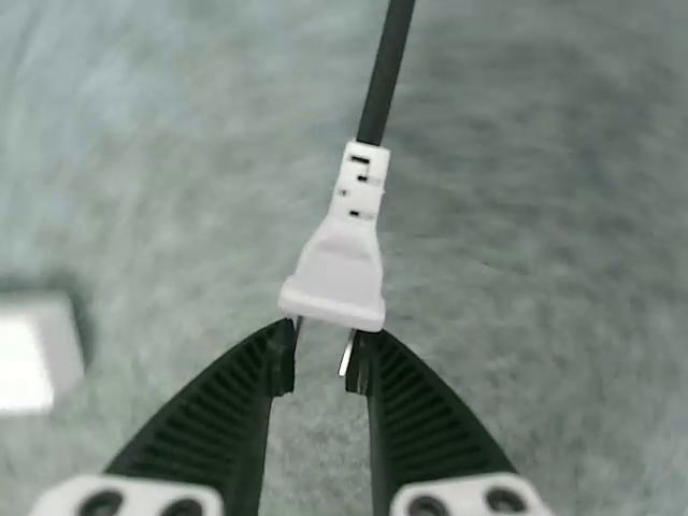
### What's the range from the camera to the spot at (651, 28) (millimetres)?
Around 132 millimetres.

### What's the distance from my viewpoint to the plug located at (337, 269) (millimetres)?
I'd say 118 millimetres.

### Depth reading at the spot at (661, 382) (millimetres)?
166 millimetres from the camera.

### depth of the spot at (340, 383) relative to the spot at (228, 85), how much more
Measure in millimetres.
I'd say 31 millimetres.

